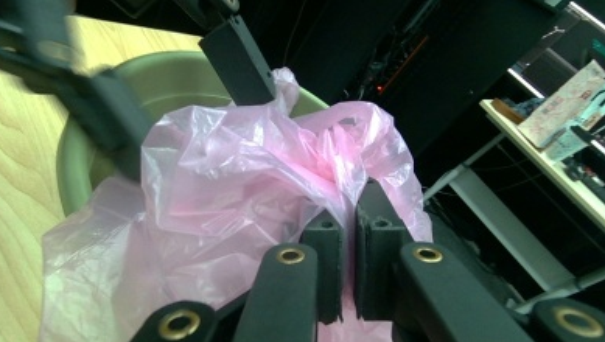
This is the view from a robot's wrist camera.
(1) Locate the bag with one point.
Solution: [235, 174]
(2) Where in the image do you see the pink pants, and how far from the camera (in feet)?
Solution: Pink pants not found.
(3) Work out how far the spot at [496, 6] is from the spot at [579, 125].
Solution: Approximately 2.2ft.
(4) Which one is closer to the lens, the spot at [402, 67] or the spot at [268, 299], in this image?
Solution: The spot at [268, 299].
